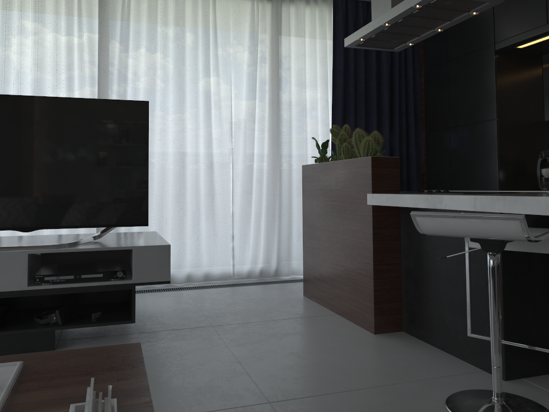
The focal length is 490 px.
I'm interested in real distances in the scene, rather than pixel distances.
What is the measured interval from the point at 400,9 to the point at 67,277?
7.59ft

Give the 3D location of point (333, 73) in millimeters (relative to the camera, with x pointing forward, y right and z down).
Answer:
(4472, 547, -1223)

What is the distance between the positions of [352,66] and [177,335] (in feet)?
9.64

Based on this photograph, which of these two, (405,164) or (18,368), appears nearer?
(18,368)

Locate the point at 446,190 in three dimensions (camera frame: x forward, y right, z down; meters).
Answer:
(3.12, 1.08, -0.10)

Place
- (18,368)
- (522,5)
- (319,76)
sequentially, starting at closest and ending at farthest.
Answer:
1. (18,368)
2. (522,5)
3. (319,76)

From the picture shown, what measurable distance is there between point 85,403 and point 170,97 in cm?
336

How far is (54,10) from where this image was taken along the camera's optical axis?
3.80 metres

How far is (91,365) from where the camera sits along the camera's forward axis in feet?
4.31

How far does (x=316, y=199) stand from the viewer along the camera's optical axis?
11.3 ft

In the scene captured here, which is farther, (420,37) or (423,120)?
(423,120)

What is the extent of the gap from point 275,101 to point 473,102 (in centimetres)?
167

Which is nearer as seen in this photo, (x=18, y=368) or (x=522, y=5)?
(x=18, y=368)

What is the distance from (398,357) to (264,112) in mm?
2565

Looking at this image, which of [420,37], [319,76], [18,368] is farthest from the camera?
[319,76]

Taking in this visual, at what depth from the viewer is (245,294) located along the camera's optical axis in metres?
3.79

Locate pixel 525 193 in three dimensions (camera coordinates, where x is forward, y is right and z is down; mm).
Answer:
(2365, 1194, -61)

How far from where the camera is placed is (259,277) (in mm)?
4438

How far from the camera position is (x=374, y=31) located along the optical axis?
3106 mm

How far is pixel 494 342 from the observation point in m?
1.81

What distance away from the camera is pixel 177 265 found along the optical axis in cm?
413

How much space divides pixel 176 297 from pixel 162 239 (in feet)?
3.16

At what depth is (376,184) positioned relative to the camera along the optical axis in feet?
8.94
